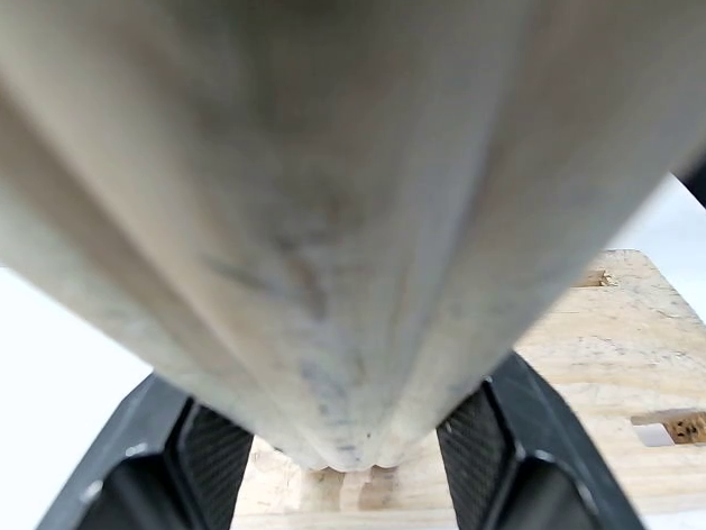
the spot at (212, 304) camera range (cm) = 4.5
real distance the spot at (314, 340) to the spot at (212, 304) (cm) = 1.5
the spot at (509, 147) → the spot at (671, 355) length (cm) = 13.0
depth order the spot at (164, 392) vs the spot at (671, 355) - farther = spot at (671, 355)
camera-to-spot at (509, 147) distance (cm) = 3.4
